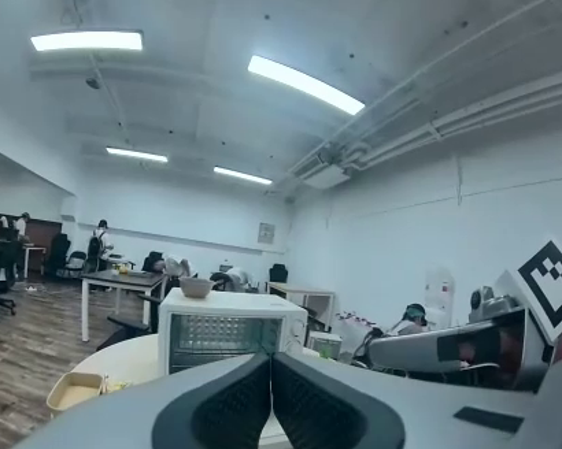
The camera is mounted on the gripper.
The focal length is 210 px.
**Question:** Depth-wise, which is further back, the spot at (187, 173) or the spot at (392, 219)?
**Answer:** the spot at (187, 173)

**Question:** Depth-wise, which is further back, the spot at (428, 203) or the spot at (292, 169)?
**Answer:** the spot at (292, 169)

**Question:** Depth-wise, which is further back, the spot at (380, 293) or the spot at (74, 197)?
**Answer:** the spot at (74, 197)

